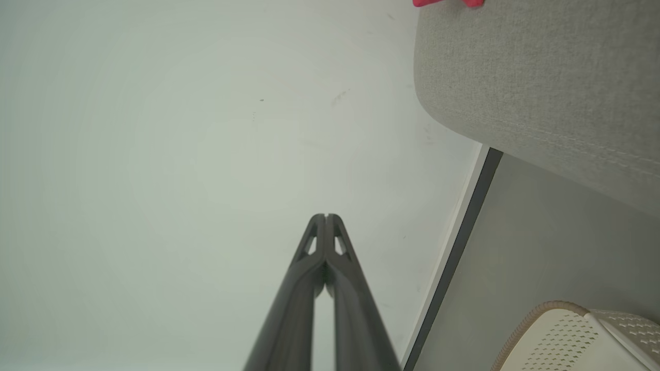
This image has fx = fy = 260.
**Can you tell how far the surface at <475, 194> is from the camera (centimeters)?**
66.9cm, roughly.

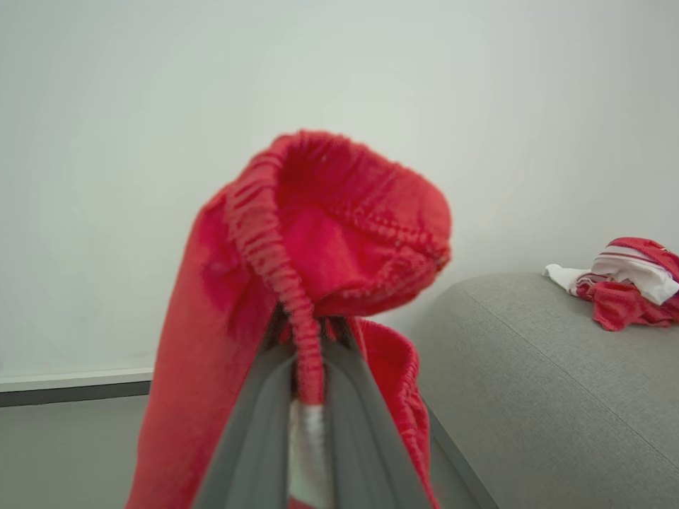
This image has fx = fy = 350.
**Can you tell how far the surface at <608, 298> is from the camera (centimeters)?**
52.7cm, roughly.

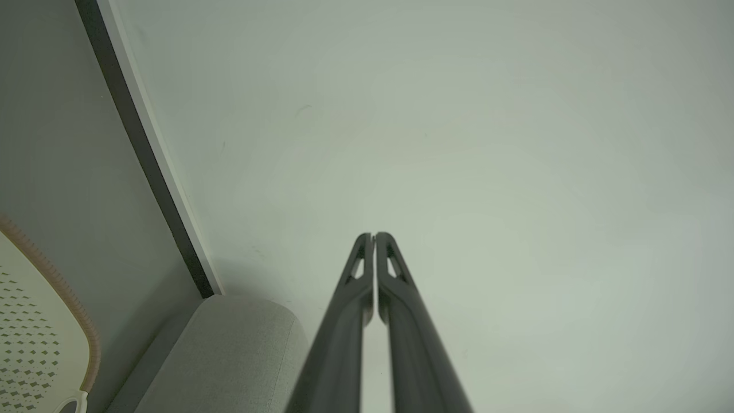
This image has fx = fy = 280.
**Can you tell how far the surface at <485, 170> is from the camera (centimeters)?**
60.7cm, roughly.

